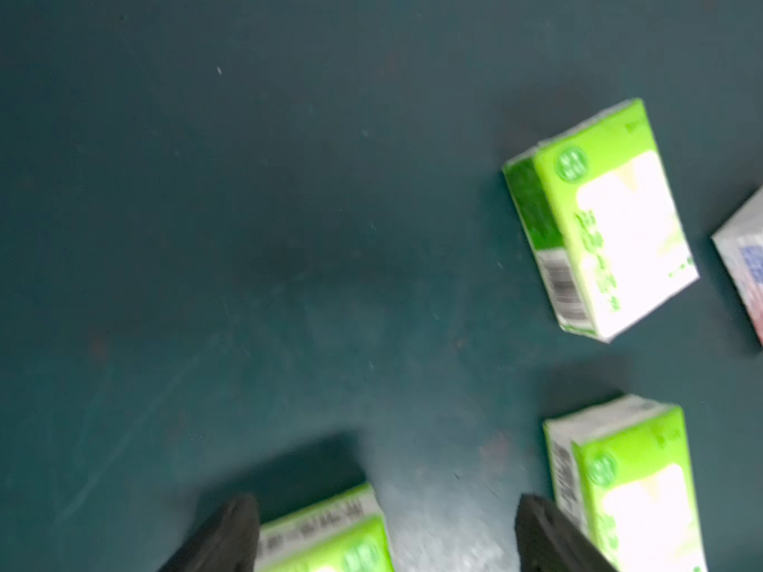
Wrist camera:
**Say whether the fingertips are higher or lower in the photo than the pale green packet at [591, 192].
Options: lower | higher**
lower

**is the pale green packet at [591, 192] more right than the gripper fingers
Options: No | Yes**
Yes

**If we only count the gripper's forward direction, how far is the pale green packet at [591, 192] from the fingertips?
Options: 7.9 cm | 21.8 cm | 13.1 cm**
7.9 cm

